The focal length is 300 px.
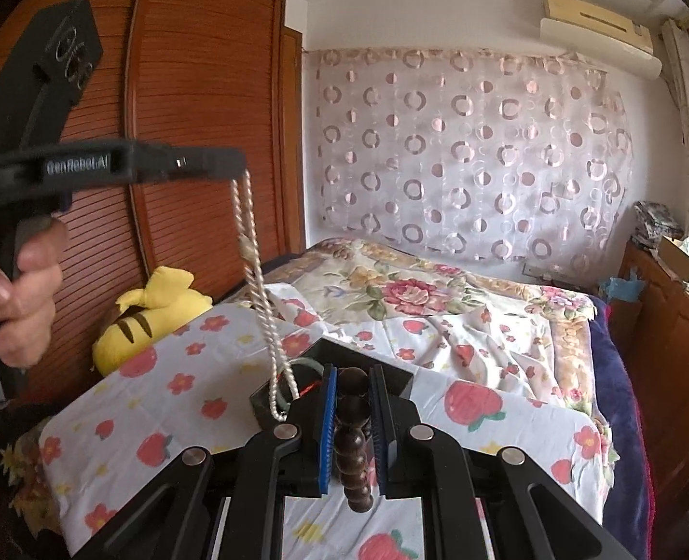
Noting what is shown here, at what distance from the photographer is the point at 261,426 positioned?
29.4 cm

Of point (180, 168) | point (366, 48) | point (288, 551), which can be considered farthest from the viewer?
point (366, 48)

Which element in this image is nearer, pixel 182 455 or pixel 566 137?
pixel 182 455

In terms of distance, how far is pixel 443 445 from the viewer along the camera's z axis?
67 mm

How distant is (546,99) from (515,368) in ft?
5.63

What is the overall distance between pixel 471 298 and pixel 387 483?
1146mm

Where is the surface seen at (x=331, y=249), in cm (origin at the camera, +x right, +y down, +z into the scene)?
(-6.3, -15.0, 145.2)

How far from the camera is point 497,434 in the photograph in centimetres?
27.7

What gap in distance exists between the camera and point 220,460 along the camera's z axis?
0.07m

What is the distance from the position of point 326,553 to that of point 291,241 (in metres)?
1.42

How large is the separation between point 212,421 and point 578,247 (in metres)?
2.14

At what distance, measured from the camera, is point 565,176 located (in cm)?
142.8

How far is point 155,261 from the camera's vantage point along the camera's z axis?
84.6cm

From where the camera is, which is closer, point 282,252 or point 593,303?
point 593,303

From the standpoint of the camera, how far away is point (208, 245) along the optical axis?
3.458 ft

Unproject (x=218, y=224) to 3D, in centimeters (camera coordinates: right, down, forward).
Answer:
(-49.1, -22.2, 108.0)

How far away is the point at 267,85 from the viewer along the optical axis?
1.09m

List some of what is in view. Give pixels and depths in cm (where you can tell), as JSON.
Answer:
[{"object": "wooden wardrobe", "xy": [195, 96], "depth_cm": 81.1}, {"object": "cloth", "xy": [171, 410], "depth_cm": 31.5}, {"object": "necklace", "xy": [263, 304]}, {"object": "black jewelry box", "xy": [354, 357], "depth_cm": 34.3}, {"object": "dark brown wooden bead bracelet", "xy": [353, 439]}, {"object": "yellow plush toy", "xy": [157, 309], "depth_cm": 69.5}]
